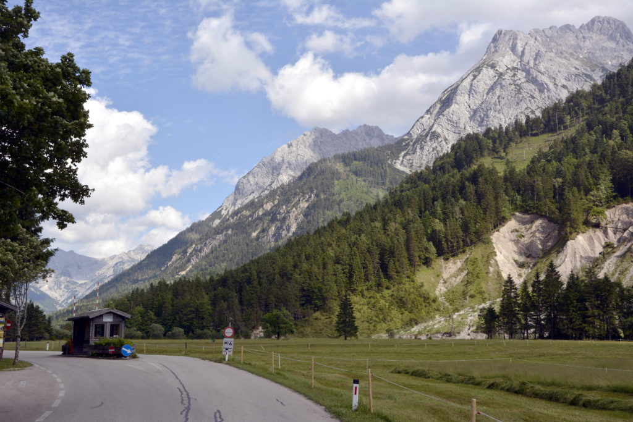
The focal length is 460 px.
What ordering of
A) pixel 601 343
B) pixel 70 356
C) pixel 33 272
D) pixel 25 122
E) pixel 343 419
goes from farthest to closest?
pixel 601 343
pixel 70 356
pixel 33 272
pixel 343 419
pixel 25 122

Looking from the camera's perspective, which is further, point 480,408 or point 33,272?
point 33,272

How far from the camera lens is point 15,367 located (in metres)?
33.2

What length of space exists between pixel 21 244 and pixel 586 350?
6348 centimetres

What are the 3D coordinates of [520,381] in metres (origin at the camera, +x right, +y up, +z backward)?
(14.45, -12.11, -32.88)

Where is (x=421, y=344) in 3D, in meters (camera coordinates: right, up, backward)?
(17.67, -22.39, -77.69)

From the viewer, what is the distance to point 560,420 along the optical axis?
20.5 m

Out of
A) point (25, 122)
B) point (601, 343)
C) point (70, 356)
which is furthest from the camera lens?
point (601, 343)

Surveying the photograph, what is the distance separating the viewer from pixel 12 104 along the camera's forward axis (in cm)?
1232

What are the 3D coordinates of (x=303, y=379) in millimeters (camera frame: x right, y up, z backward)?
(-848, -11257, -31016)

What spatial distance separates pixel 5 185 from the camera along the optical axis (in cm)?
1470

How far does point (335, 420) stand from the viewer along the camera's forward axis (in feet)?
51.7

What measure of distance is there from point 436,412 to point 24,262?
33.6 m

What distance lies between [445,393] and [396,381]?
22.6 feet

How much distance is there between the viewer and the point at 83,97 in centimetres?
1702

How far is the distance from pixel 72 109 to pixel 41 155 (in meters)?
2.80

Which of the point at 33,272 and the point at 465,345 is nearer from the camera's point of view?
the point at 33,272

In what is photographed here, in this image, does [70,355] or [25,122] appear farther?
[70,355]

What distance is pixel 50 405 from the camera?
17.6 meters

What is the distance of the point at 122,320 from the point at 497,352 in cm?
4733

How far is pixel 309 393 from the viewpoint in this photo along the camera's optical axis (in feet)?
71.7

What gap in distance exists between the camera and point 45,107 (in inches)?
549

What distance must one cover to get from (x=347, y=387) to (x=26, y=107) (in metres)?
24.2
